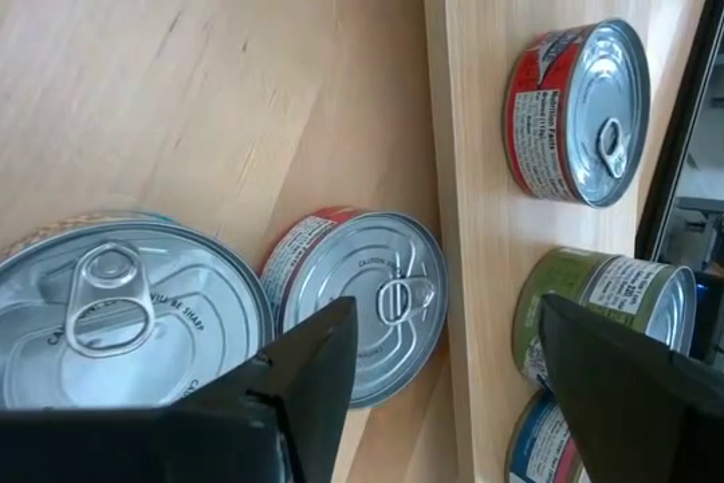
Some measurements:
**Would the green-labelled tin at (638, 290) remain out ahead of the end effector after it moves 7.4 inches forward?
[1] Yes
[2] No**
[2] No

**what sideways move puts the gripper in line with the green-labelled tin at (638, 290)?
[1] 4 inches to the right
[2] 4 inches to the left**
[1] 4 inches to the right

